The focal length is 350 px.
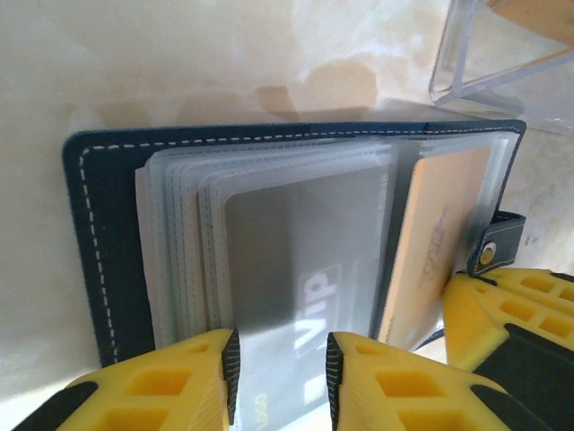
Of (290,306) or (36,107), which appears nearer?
(36,107)

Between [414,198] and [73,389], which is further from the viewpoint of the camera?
[414,198]

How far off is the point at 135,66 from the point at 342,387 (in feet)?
0.267

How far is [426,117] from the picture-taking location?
0.120 metres

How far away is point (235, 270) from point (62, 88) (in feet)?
0.167

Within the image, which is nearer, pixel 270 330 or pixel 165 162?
pixel 165 162

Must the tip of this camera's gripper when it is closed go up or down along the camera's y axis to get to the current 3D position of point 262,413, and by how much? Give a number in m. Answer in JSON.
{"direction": "down", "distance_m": 0.025}

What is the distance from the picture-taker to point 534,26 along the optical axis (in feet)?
0.397

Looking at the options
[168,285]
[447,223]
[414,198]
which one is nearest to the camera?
[168,285]

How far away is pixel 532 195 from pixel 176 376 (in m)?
0.187

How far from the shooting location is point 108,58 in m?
0.070

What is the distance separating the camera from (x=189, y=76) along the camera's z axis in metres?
0.079

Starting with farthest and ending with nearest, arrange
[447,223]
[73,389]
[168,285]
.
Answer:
[447,223]
[168,285]
[73,389]

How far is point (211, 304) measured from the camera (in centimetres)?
8.3

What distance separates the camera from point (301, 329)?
4.05 inches

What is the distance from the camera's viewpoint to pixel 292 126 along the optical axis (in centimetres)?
9.4

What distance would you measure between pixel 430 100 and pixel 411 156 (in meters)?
0.028

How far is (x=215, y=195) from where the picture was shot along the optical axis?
0.241ft

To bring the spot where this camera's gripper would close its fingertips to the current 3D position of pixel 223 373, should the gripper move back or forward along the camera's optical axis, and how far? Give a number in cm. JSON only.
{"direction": "back", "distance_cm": 1.7}

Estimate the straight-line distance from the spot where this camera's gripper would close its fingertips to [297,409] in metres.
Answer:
0.038

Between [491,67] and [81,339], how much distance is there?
15.8cm

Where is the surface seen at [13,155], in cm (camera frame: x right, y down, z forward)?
(-5.2, -1.2, 6.8)

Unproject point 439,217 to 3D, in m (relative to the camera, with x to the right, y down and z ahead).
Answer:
(0.054, 0.000, 0.120)

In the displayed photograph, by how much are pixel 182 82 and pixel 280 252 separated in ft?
0.149

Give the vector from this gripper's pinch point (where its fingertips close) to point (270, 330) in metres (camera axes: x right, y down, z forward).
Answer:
(-0.004, -0.004, 0.002)

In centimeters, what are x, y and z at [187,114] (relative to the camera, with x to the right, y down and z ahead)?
(-2.1, -2.4, 8.1)

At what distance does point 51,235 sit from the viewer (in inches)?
2.98
